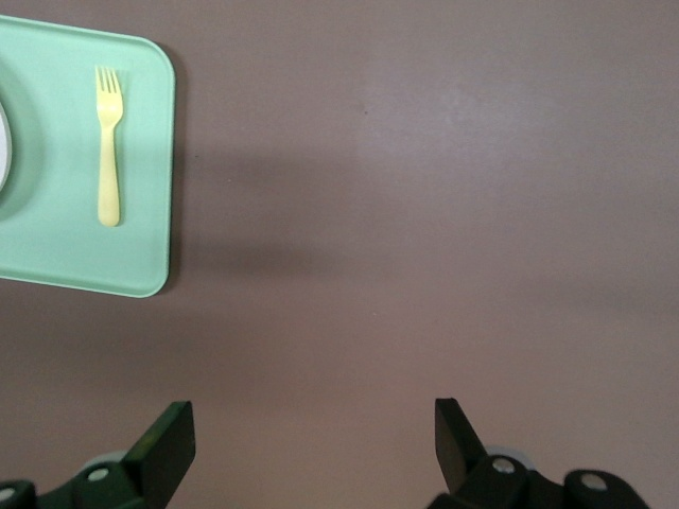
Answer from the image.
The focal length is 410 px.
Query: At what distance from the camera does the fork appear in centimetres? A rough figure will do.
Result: 42 centimetres.
